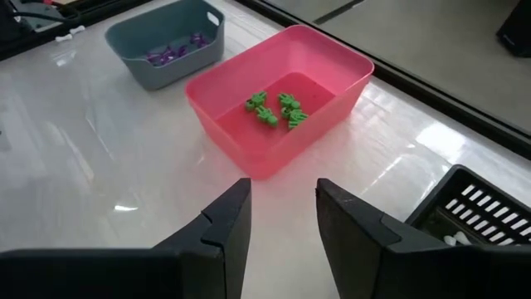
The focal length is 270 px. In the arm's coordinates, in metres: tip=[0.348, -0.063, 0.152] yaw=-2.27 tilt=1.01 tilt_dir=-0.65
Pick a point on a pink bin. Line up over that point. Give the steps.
Pink bin: at (299, 65)
Spot straight below the gripper: (289, 278)
Error right in the picture ≈ 0.029 m
Error up in the picture ≈ 0.274 m
Picture right, in the arm's axes = (cos(yaw), sin(yaw)) = (cos(-2.27), sin(-2.27)) = (-0.644, -0.765)
Picture up, in the arm's axes = (-sin(yaw), cos(yaw)) = (0.765, -0.644)
Move = error right × picture right + error up × picture up = 0.029 × (-0.644, -0.765) + 0.274 × (0.765, -0.644) = (0.191, -0.199) m
Goal = tip + move = (0.348, -0.063) + (0.191, -0.199) = (0.539, -0.262) m
Length of the move = √(0.191² + (-0.199)²) = 0.276 m
Lined up before the move (within 0.02 m)? 0.276 ≥ 0.02, so no
